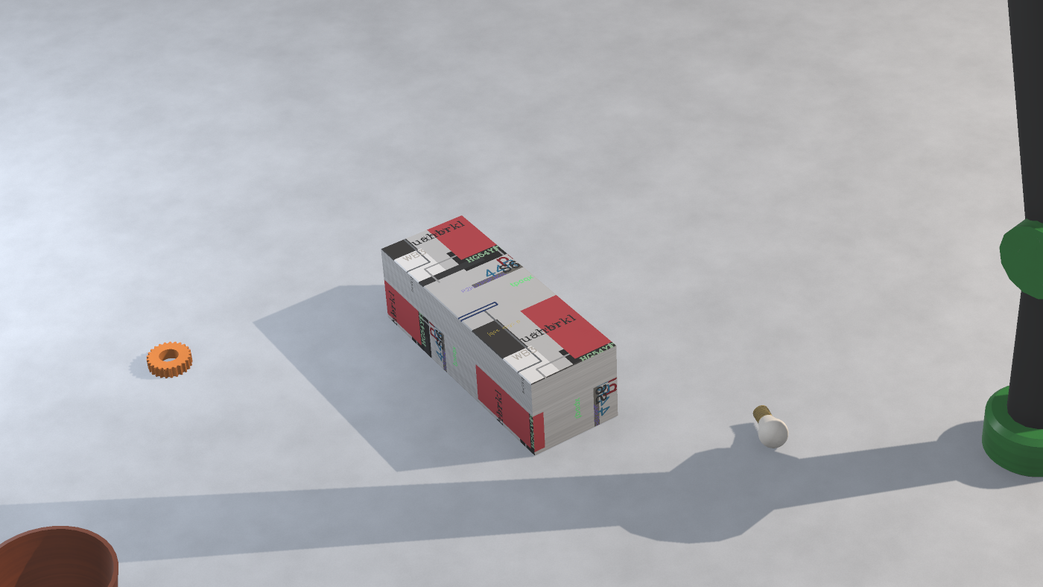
The box at (x=501, y=334) appears at a camera distance of 1.5 metres.
The gear at (x=171, y=366) appears at a camera distance of 1.6 metres.
The spot at (x=282, y=389) appears at a camera distance of 1.6 metres.
The bulb at (x=770, y=427) appears at a camera distance of 1.5 metres.
The spot at (x=559, y=314) appears at a camera distance of 1.5 metres.
The spot at (x=362, y=145) appears at a camera distance of 1.8 metres.
The actual distance between the bulb at (x=770, y=427) and the gear at (x=171, y=366) is close to 0.5 metres.
The segment joining the spot at (x=1013, y=121) and the spot at (x=1032, y=578) has a length of 0.6 metres.
